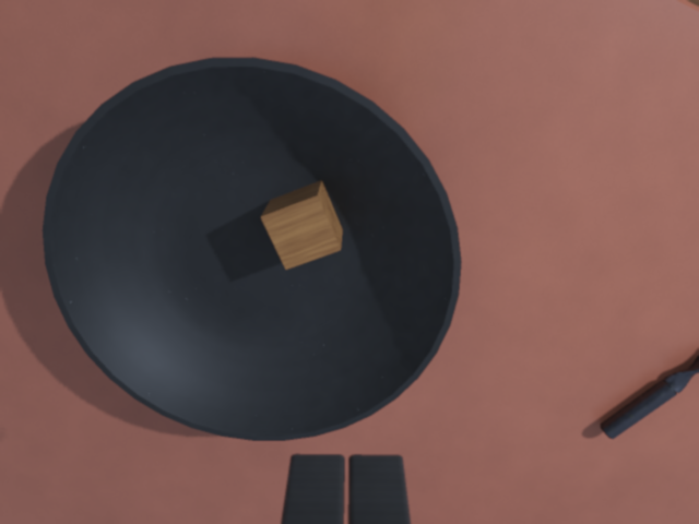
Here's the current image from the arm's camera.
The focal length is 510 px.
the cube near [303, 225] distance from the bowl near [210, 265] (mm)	60
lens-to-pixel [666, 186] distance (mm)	221
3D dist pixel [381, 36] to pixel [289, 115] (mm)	48
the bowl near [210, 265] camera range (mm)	235
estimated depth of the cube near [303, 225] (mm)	200
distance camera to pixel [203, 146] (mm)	209
